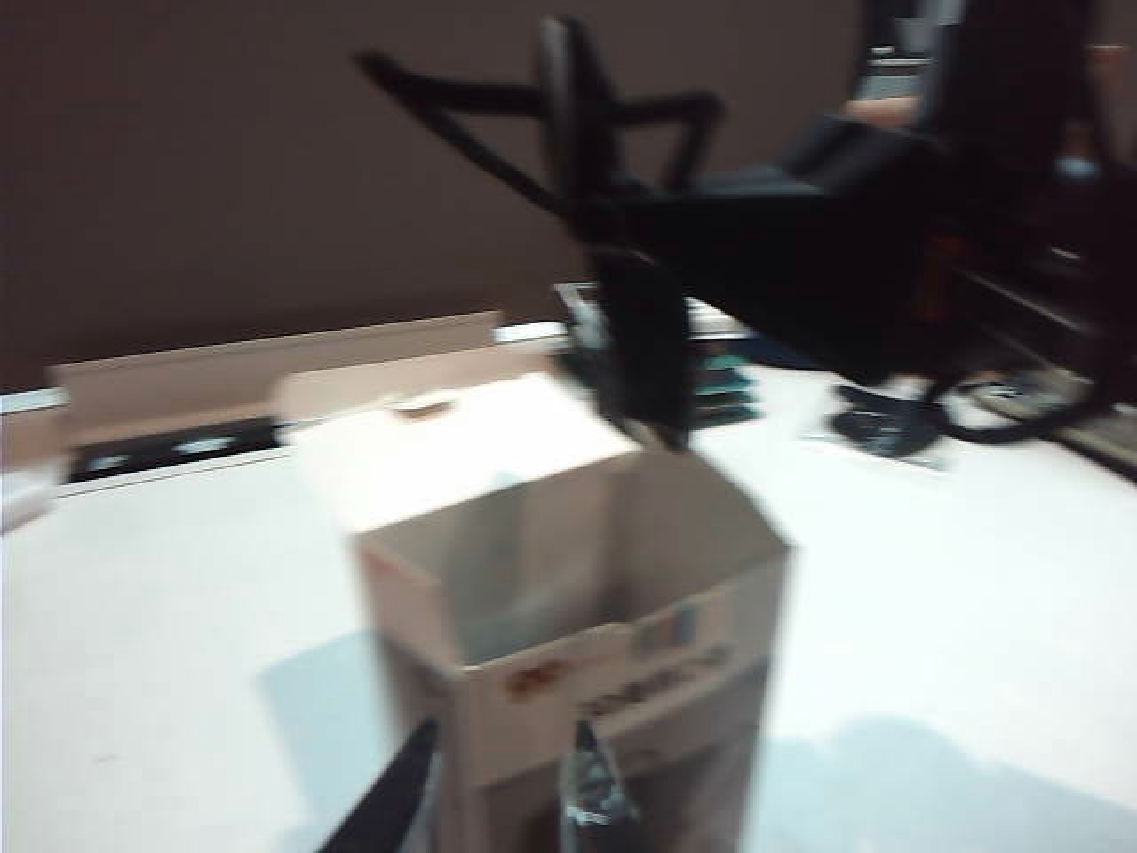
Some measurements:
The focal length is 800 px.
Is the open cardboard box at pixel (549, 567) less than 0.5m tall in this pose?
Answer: Yes
